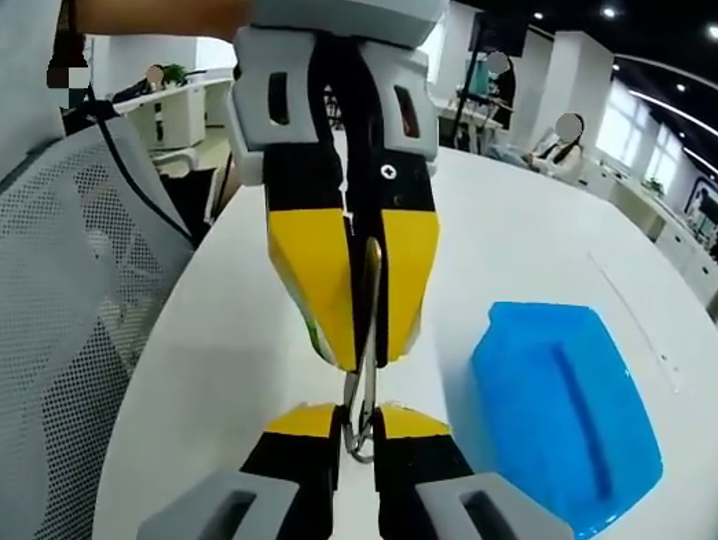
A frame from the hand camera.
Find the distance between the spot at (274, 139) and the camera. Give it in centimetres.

That's 7.8 centimetres.

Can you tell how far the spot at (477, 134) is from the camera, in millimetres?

I'd estimate 2057 millimetres.

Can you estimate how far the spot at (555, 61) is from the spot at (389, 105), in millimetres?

~4833 millimetres

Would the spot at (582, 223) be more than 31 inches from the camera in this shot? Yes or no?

no

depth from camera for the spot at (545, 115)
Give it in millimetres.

About 3160 millimetres.

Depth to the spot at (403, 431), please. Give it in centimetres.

8.3 centimetres from the camera.

